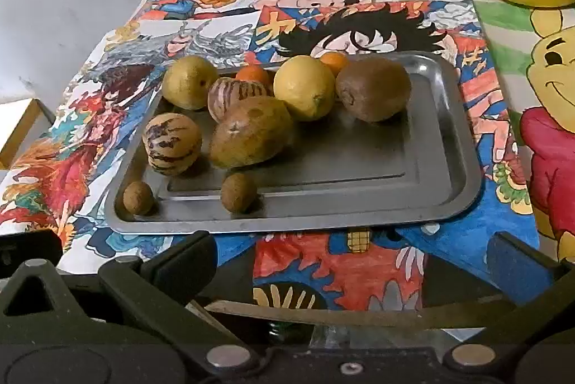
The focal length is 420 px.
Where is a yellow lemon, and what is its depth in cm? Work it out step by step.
Location: (303, 87)
Edge pixels: (284, 62), (330, 111)
Span in pixels = √((330 − 284)² + (111 − 62)²) = 67 px
True span ≈ 6.0 cm
Distance from the camera = focal length × true span ÷ span in pixels = 420 × 6.0 ÷ 67 = 37.6 cm
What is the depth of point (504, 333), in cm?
6.0
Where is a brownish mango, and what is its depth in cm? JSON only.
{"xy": [250, 139], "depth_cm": 31.4}
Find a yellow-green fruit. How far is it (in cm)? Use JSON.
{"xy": [189, 81], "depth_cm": 37.1}
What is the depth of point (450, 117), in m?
0.339
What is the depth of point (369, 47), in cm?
44.3
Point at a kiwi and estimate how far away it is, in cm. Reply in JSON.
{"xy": [372, 89], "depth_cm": 33.4}
